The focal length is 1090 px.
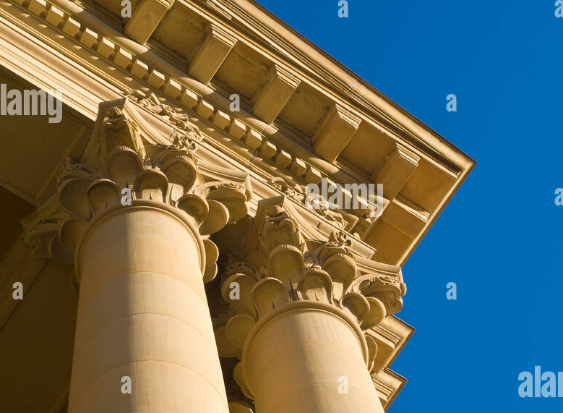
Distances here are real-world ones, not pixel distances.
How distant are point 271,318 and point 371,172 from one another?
900cm

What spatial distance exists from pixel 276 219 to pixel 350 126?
18.7 feet

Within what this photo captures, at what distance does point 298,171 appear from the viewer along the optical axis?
31398mm

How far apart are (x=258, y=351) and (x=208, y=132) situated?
733 cm

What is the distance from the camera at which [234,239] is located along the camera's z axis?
28.2 m

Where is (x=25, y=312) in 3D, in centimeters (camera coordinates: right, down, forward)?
(-654, 270, 2835)

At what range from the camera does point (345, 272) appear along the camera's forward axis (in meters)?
27.3

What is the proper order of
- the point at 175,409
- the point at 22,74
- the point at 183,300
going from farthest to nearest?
the point at 22,74
the point at 183,300
the point at 175,409

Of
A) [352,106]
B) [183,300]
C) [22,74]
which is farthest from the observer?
[352,106]

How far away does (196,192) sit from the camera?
26063mm

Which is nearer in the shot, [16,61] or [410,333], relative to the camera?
[16,61]

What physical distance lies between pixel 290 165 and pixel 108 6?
21.9 ft

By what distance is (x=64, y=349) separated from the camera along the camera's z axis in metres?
28.7

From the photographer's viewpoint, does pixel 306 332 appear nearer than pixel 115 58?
Yes

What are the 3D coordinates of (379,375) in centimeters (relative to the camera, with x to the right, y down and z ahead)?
(293, 504, 3250)

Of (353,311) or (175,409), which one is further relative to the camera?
(353,311)

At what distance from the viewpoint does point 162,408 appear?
18.1 metres

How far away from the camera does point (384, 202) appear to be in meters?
33.0

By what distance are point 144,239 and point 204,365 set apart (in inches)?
164

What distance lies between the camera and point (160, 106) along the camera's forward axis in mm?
28527

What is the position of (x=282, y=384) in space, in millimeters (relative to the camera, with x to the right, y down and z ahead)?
(15, 3848, 23627)

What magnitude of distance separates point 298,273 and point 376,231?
7.12 metres

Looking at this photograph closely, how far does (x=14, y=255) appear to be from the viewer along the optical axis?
2829cm
